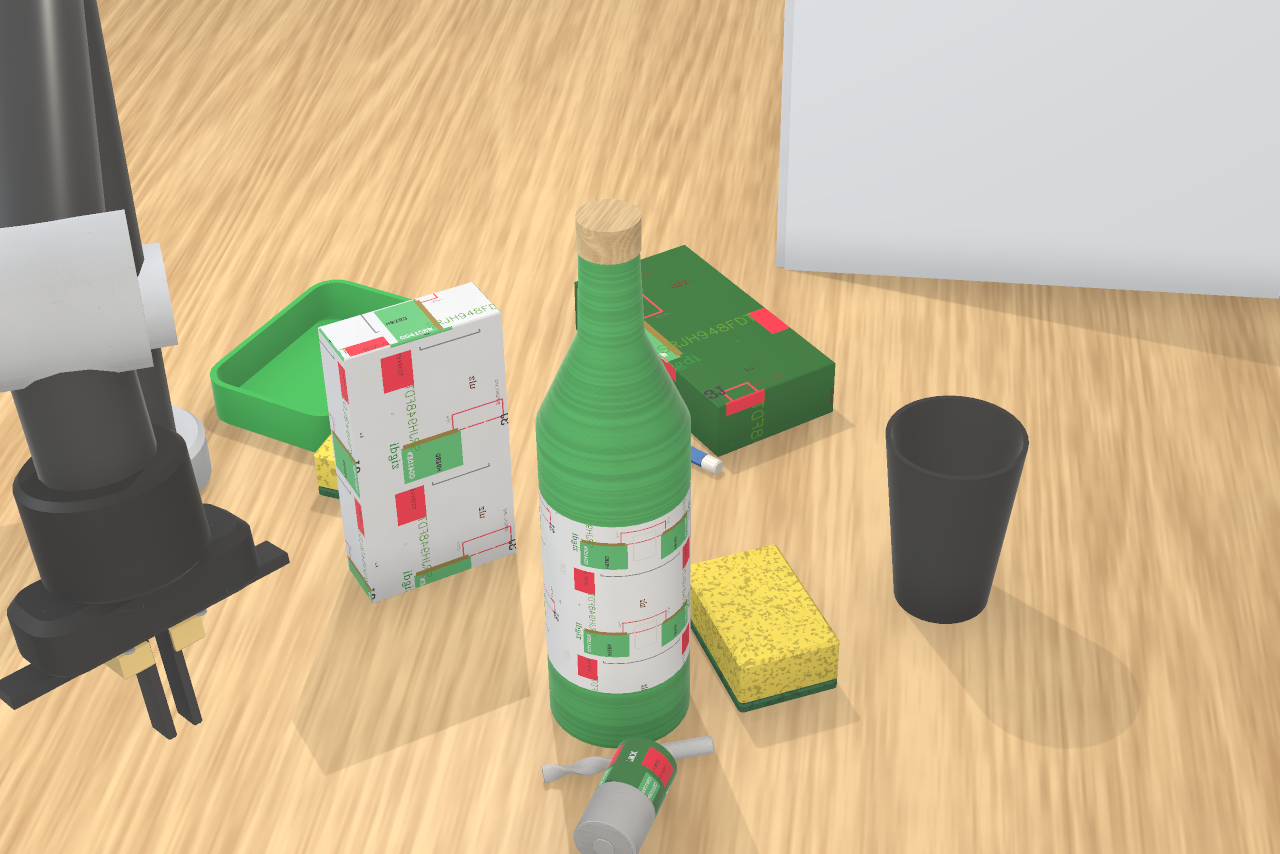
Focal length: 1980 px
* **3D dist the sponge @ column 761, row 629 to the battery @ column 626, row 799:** 14.0 centimeters
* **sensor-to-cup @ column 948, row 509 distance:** 105.9 centimeters
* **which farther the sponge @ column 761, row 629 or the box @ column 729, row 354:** The box
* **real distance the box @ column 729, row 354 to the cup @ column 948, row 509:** 25.4 centimeters
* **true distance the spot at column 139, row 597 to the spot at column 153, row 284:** 38.1 centimeters
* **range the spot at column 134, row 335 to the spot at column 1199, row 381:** 80.0 centimeters
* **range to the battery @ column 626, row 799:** 97.0 centimeters
